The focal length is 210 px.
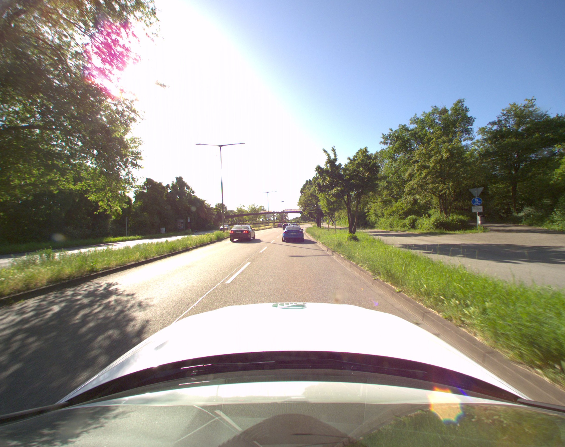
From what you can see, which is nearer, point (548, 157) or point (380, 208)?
point (548, 157)

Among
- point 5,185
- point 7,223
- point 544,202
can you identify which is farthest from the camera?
point 7,223

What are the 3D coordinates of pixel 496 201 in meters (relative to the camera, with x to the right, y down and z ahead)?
(26.28, -2.58, 26.50)

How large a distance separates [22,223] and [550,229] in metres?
45.3

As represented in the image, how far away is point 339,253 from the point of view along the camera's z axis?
967 centimetres

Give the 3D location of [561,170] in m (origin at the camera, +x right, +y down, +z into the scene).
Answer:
(16.19, -3.02, 12.43)

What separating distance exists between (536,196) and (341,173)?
20.7m

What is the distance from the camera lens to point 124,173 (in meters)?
8.63

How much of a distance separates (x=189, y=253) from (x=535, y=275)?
41.8ft

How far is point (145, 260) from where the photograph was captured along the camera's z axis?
28.0ft

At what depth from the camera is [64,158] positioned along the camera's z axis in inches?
209

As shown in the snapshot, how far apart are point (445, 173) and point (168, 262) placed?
20719 mm

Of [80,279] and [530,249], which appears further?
[530,249]

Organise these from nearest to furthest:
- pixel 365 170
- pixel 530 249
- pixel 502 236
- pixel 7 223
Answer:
pixel 530 249 < pixel 365 170 < pixel 502 236 < pixel 7 223

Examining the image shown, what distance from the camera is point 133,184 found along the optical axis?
8.38 m

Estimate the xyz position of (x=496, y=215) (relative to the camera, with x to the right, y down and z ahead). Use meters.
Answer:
(26.31, -0.83, 26.48)

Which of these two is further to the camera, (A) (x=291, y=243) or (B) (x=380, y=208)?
(B) (x=380, y=208)

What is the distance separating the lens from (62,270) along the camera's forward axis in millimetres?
5612

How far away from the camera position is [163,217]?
45.7m

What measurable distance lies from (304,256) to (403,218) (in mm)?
20847

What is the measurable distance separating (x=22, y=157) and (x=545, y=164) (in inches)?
1326

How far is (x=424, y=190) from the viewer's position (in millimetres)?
18831

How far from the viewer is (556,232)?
12.5m
